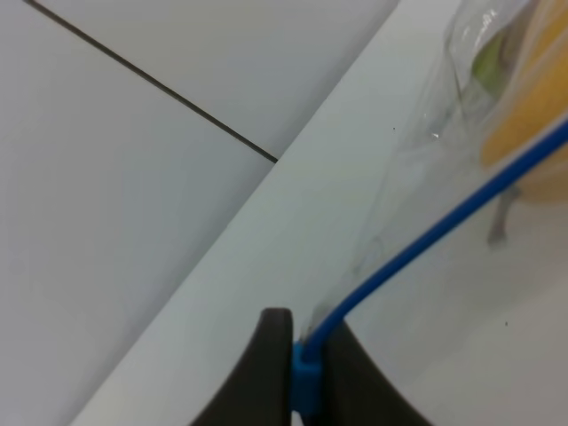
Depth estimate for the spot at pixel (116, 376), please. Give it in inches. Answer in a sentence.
The spot at pixel (116, 376) lies at roughly 15.7 inches from the camera.
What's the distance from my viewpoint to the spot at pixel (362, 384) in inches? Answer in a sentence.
From where the picture was taken, the spot at pixel (362, 384) is about 3.5 inches away.
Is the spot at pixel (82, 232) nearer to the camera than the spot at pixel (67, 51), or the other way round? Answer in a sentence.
Between the spot at pixel (82, 232) and the spot at pixel (67, 51), the nearer to the camera turns out to be the spot at pixel (67, 51).
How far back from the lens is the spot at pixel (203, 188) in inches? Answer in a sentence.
As far as I can tell, the spot at pixel (203, 188) is 14.4 inches from the camera.
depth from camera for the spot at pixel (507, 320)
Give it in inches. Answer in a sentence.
The spot at pixel (507, 320) lies at roughly 8.1 inches from the camera.
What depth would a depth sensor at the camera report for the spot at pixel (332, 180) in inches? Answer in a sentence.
In camera coordinates, the spot at pixel (332, 180) has a depth of 12.1 inches.
